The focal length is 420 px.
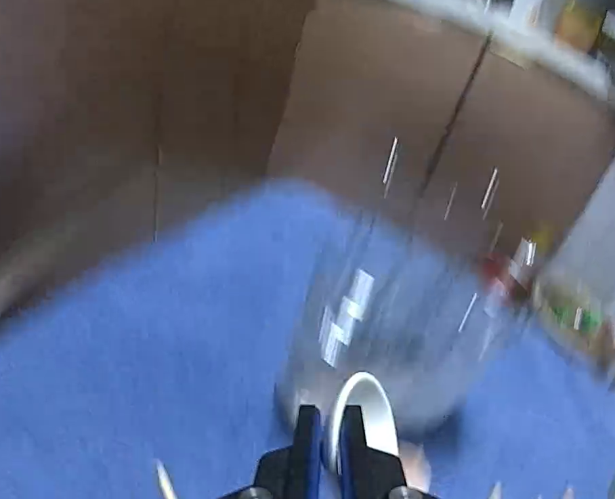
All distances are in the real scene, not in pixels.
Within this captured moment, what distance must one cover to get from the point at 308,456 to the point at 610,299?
3.710 feet

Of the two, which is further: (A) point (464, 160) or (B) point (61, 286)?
(A) point (464, 160)

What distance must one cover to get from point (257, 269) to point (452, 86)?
813 mm

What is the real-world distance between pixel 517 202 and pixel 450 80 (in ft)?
1.231

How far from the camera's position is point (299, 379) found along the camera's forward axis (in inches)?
9.65

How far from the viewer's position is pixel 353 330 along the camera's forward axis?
0.217 meters

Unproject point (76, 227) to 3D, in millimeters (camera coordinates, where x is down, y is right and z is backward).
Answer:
(-36, -290, -464)

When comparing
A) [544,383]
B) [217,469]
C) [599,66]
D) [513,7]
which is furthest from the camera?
[513,7]

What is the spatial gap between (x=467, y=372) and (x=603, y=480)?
0.710 ft

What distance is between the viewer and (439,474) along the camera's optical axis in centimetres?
25.2

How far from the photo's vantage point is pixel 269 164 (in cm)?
121.9

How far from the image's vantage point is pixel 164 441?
22.8cm

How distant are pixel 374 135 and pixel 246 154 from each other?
0.342 metres

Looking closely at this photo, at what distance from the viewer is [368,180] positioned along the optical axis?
1.152 metres

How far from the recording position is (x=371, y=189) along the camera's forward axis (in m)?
1.161

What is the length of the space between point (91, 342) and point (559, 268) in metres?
1.149

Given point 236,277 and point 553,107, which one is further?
point 553,107

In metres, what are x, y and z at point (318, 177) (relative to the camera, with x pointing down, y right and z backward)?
(-0.212, 0.031, -1.196)

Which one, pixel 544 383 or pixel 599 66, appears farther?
pixel 599 66

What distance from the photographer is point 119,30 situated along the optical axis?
0.392 metres

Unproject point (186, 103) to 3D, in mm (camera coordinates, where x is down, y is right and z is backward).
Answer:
(-238, -195, -622)

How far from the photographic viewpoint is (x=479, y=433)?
0.289 m

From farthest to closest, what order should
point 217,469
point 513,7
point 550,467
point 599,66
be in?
1. point 513,7
2. point 599,66
3. point 550,467
4. point 217,469
